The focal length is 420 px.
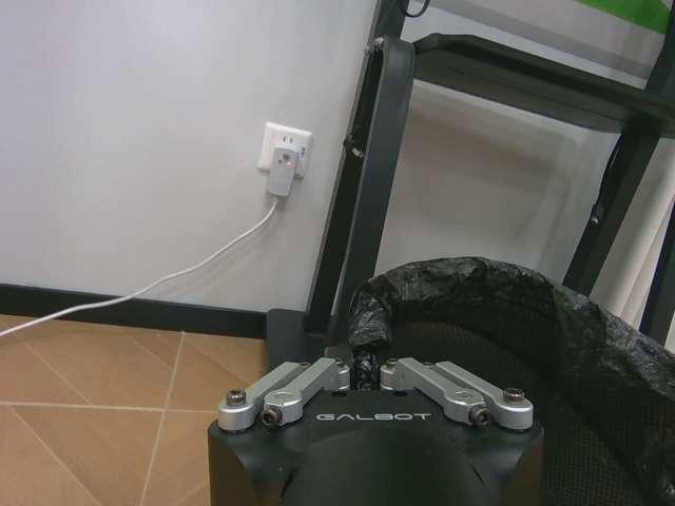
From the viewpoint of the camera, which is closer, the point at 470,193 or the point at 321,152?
the point at 321,152

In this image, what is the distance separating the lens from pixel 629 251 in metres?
0.82

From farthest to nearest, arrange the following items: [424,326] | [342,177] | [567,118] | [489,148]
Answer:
[489,148] > [567,118] > [342,177] > [424,326]

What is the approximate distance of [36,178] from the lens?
2.259 ft

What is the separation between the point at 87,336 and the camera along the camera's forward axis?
0.74 meters

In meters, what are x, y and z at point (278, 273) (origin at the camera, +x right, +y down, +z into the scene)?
(-0.119, 0.031, 0.835)

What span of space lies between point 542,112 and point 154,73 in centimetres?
66.8

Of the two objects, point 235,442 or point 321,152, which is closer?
point 235,442

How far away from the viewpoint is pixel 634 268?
82.3cm

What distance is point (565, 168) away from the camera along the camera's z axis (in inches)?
34.77

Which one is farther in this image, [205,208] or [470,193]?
[470,193]

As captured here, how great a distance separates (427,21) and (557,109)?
0.27m

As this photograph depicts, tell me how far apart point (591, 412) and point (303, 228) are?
2.045ft

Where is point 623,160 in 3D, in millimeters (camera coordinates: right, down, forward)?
(531, -181, 765)

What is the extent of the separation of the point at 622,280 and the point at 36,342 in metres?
1.10

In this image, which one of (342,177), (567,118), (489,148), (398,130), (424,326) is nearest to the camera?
(424,326)

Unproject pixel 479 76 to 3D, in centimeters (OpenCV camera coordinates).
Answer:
(19.6, -25.2, 57.3)

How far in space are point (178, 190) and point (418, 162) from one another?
1.484ft

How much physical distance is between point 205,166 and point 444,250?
20.21 inches

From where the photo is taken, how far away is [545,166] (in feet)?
2.86

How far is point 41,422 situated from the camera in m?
0.56

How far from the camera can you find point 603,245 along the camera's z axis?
799mm

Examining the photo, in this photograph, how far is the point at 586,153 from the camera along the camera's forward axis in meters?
0.88
